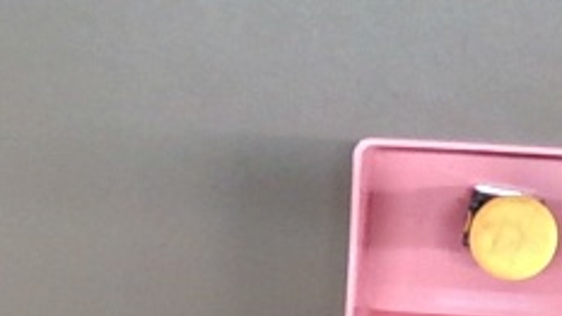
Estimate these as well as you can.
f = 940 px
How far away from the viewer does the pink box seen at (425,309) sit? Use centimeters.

about 51.1 centimeters

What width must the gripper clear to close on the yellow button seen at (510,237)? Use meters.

about 0.039 meters

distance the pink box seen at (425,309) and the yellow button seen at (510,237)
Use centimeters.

about 10.3 centimeters

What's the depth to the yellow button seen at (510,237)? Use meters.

about 0.418 meters

